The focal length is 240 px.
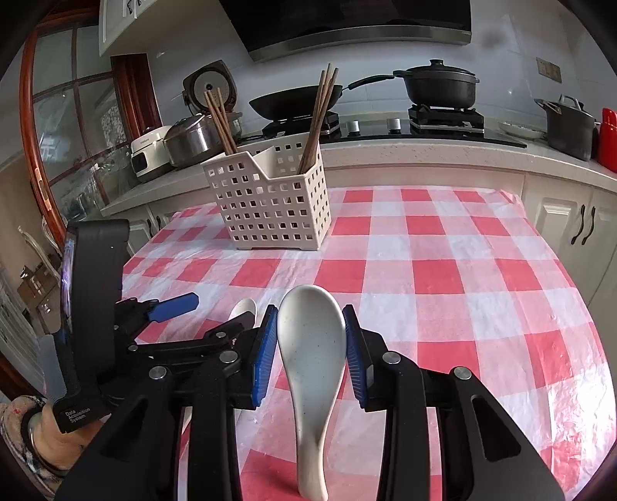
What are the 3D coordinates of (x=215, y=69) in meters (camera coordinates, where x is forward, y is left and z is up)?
(0.746, 0.416, 0.816)

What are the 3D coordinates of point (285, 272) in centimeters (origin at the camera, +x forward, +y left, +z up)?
(29.8, 3.0, -2.2)

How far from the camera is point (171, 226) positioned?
550 mm

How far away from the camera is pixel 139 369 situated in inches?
3.44

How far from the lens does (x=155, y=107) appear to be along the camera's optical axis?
3.298 feet

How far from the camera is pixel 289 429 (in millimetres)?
141

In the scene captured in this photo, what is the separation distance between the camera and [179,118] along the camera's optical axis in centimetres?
105.6

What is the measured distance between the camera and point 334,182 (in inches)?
19.63

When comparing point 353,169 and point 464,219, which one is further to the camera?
point 353,169

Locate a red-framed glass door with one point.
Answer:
(58, 135)

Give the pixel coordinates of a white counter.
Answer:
(385, 153)

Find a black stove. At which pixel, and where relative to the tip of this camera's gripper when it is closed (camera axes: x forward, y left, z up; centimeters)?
[424,123], offset (40.3, -31.6, 40.1)

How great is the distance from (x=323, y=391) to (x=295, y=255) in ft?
0.783

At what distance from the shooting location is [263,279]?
29.4cm

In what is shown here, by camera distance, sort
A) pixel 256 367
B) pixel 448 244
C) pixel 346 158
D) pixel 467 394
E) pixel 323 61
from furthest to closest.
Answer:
pixel 323 61 → pixel 346 158 → pixel 448 244 → pixel 256 367 → pixel 467 394

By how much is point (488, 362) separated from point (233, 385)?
0.642 feet

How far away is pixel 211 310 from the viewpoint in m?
0.263

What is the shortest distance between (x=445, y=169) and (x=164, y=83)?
4.906 ft

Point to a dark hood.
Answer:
(347,23)

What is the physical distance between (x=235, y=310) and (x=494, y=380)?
0.247 m

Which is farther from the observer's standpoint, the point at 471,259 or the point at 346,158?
the point at 346,158
